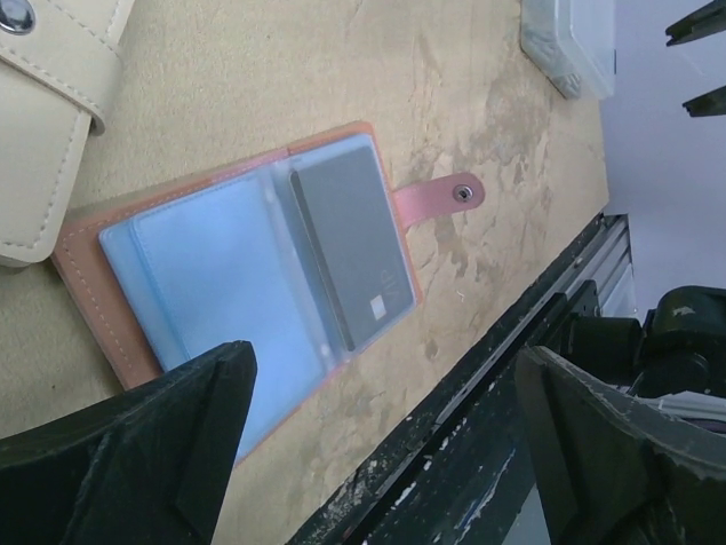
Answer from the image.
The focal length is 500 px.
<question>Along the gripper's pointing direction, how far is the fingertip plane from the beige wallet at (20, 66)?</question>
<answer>~2.8cm</answer>
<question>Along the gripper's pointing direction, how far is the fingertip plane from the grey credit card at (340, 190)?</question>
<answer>~9.8cm</answer>
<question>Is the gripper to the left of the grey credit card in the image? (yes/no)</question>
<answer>no</answer>
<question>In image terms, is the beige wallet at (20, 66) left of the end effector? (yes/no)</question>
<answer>yes</answer>
